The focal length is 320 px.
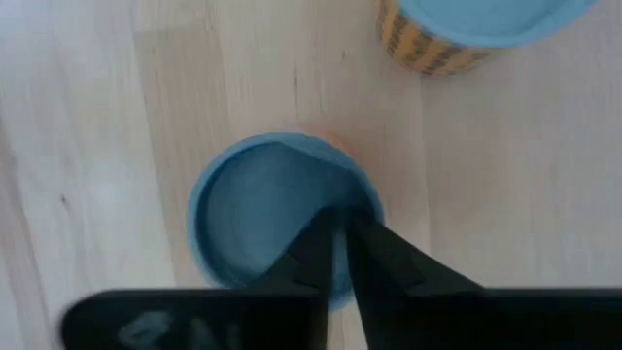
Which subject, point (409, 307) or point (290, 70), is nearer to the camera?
point (409, 307)

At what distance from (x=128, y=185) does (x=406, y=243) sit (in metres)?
0.161

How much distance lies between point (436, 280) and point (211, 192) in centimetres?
8.2

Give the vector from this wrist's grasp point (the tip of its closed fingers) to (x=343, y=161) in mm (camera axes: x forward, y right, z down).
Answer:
(1, 1, -23)

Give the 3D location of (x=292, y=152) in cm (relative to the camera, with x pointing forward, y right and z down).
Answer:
(11.2, -0.7, -0.8)

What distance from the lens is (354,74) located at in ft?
0.480

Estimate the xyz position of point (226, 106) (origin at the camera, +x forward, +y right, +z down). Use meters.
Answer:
(0.160, -0.042, -0.034)

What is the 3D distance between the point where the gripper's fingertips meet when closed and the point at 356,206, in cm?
0.9

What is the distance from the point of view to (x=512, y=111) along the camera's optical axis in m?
0.136

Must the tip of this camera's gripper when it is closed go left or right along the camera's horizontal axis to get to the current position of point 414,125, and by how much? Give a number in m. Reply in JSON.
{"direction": "right", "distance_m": 0.037}

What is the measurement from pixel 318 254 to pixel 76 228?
185mm

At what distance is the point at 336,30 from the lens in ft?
0.476

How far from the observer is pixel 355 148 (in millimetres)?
151

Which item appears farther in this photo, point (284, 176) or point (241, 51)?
point (241, 51)

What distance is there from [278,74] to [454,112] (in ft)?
0.274

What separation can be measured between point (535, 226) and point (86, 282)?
0.817 feet

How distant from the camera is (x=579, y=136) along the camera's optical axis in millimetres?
133

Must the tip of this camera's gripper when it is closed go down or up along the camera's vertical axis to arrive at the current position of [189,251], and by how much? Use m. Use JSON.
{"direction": "down", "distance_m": 0.025}

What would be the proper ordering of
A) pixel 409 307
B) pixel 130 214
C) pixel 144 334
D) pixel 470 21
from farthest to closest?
pixel 130 214
pixel 470 21
pixel 409 307
pixel 144 334

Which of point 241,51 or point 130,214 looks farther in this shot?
point 130,214

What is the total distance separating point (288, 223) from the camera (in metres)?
0.113

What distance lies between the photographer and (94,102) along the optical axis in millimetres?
174

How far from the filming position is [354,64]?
0.146 metres

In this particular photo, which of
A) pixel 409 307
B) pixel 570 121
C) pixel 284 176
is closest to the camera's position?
pixel 409 307

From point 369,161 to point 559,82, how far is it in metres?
0.086

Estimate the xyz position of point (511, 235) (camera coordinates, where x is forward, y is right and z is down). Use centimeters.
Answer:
(14.3, 9.2, 2.8)

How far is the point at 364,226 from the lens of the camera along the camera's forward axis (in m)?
0.091
